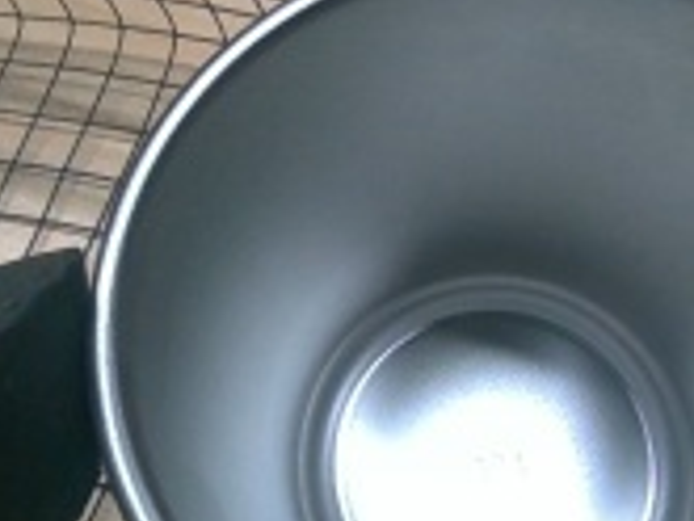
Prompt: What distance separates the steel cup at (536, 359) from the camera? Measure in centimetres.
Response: About 12.5 centimetres

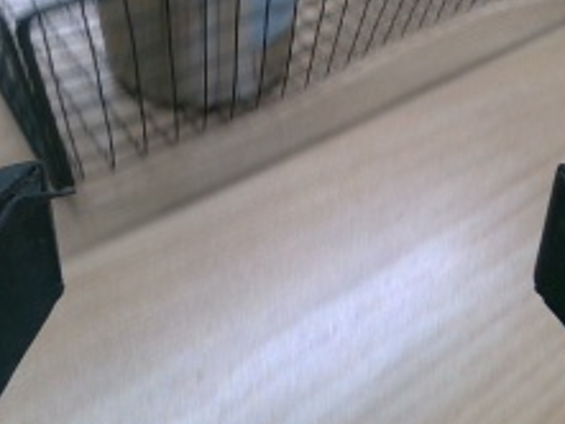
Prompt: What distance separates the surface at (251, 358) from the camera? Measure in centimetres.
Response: About 17.7 centimetres

